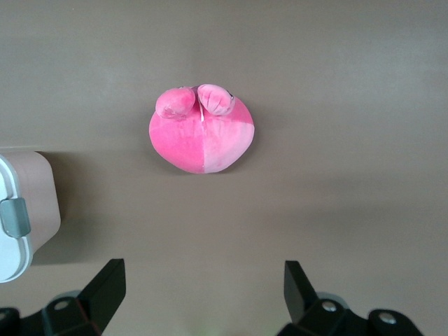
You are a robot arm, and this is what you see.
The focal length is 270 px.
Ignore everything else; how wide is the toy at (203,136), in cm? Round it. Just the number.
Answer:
18
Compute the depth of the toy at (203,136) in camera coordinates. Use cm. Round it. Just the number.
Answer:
42
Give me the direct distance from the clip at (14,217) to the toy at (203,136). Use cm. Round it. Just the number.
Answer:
33
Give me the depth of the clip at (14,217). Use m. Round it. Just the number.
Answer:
0.43
